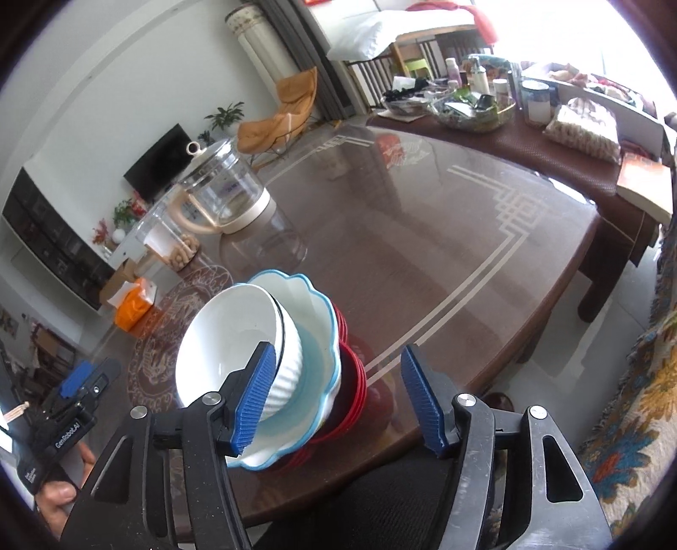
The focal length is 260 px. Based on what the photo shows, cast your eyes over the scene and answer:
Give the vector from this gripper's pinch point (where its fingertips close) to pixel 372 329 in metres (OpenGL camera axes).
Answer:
(0.039, -0.015, -0.139)

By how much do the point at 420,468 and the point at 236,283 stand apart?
389 mm

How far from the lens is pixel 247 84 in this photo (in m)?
2.176

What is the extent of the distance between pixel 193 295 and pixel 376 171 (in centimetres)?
43.8

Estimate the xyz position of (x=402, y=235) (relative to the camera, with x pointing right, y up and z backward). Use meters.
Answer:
(0.088, 0.058, -0.331)

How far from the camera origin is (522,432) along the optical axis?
5.7cm

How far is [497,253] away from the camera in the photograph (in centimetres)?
25.2

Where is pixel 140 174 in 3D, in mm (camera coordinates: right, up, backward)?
(-2179, 1183, -2160)

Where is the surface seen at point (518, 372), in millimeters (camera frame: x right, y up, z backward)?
(532, -265, -584)

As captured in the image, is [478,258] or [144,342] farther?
[144,342]

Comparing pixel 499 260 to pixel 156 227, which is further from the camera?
pixel 156 227

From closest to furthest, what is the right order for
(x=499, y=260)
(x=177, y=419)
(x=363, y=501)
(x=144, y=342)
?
(x=177, y=419) < (x=363, y=501) < (x=499, y=260) < (x=144, y=342)

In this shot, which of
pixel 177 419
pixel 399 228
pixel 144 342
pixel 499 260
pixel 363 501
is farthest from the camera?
pixel 144 342

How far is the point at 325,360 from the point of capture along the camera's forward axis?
170 mm

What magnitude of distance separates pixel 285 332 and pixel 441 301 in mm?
166

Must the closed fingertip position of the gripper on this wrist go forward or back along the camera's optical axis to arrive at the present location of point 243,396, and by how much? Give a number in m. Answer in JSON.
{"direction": "back", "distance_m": 0.050}

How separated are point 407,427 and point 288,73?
2930 mm

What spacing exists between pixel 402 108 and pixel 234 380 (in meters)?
0.906

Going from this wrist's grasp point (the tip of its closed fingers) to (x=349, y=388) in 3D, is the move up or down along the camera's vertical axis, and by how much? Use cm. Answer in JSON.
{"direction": "down", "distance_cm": 4.6}

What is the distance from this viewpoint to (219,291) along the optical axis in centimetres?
44.3

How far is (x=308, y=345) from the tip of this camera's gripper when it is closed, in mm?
60

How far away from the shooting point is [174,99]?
1917 millimetres

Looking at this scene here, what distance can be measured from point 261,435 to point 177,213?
1.712 feet

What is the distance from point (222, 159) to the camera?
1.481 ft

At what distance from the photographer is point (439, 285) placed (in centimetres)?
26.5

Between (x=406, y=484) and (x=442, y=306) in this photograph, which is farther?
(x=442, y=306)

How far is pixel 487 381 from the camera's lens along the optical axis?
0.195 m
